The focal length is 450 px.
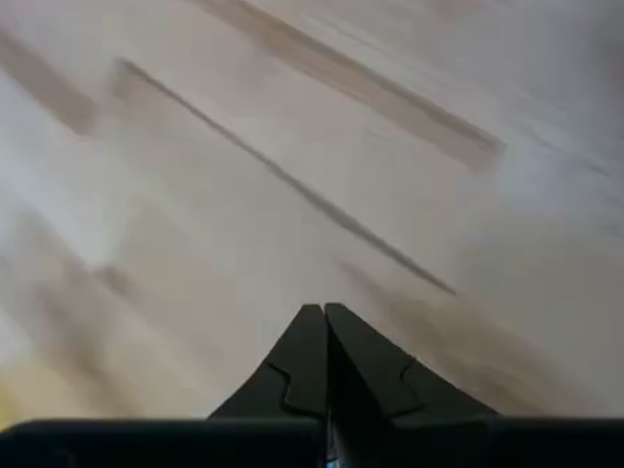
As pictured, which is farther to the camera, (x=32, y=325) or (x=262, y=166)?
(x=32, y=325)

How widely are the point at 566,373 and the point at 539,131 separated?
0.067 m

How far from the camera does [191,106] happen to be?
180mm

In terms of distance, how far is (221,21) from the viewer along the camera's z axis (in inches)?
6.90

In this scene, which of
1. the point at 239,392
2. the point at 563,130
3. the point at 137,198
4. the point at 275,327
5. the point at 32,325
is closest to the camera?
the point at 239,392

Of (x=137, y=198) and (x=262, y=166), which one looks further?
(x=137, y=198)

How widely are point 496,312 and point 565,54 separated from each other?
2.93 inches

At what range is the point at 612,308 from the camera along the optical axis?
0.400 feet

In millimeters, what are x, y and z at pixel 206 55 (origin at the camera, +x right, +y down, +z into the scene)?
(-43, -71, 178)

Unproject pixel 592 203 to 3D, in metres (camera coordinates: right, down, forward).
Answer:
(0.075, -0.008, 0.125)

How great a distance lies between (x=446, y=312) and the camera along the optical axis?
139mm

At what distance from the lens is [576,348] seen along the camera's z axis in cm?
12.5

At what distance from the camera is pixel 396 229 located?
145mm

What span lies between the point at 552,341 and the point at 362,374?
0.269 ft

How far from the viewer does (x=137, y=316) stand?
18.9cm

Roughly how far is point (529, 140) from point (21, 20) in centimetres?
25.1

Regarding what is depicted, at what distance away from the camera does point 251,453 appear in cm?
3.4

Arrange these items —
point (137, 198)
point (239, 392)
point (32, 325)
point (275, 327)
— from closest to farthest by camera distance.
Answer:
point (239, 392)
point (275, 327)
point (137, 198)
point (32, 325)

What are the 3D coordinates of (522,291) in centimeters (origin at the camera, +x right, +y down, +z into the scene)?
(6.0, 1.7, 13.1)

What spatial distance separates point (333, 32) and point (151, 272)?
11.9 centimetres

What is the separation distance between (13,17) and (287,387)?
266mm

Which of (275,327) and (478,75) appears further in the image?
(275,327)

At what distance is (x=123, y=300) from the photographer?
0.192 metres
